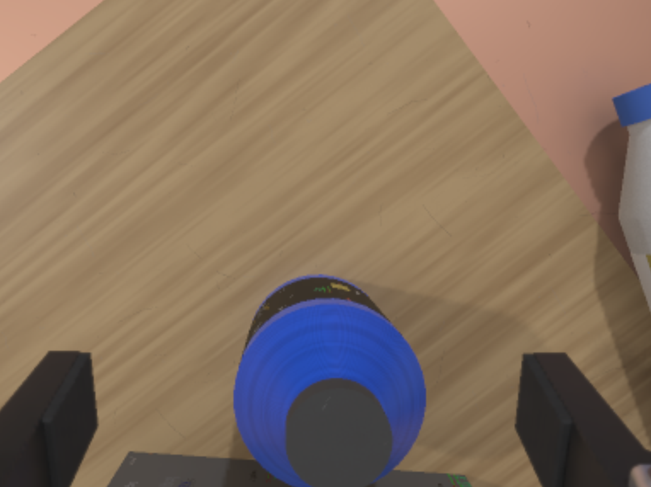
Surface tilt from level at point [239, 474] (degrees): 90
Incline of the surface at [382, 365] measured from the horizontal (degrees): 58
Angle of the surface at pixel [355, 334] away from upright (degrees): 32
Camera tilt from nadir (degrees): 4
